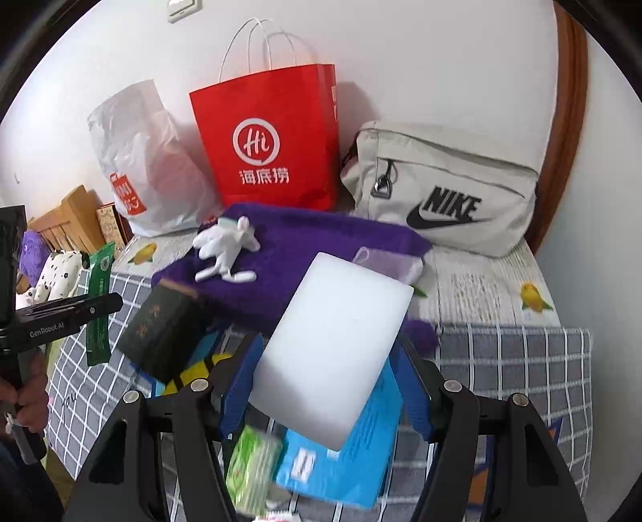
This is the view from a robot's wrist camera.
How far off is the point at 391,131 from whoever took this picture, in mm? Roughly is fine. About 324 millimetres.
Estimate depth: the point at 376,204. (Unit: mm) Roughly is fine. About 374 millimetres.
Compute the depth difference, the point at 411,236 minus the point at 279,415. (Unit: mm) Roughly is fine. About 262 millimetres.
Distance of the point at 475,237 from the lens, in mm? Roughly is fine. About 345 millimetres.
The point at 473,143 vs the point at 508,135: is the first one farther from the camera? No.
Please determine how far apart the point at 376,204 and the point at 473,143 are. (Unit: mm) Roughly is fine. About 197 millimetres.
